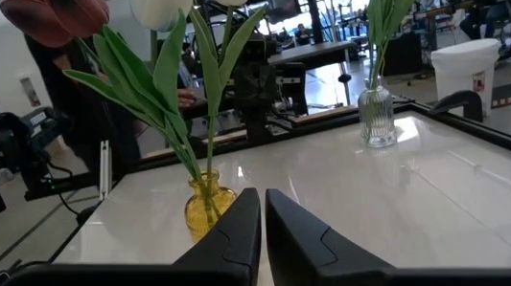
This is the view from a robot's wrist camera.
### Find a yellow vase and give the pixel. Format: JSON
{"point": [210, 202]}

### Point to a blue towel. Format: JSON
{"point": null}

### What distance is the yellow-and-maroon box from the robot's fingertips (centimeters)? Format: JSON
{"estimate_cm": null}

